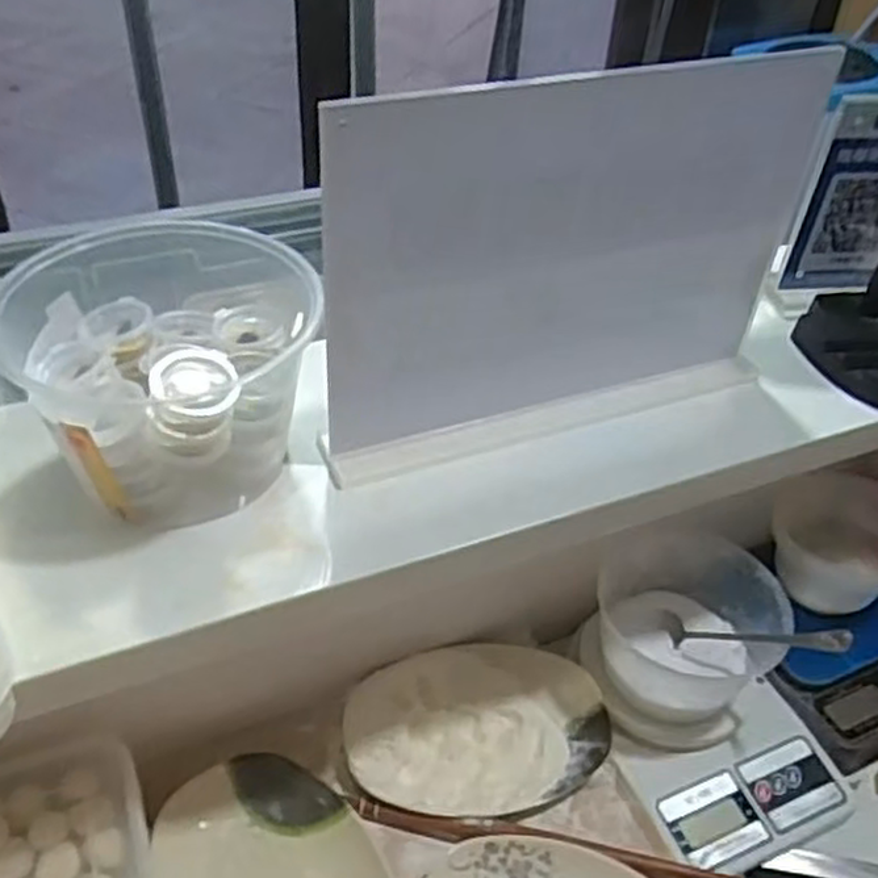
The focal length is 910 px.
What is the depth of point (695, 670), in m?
0.672
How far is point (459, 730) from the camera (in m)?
0.671
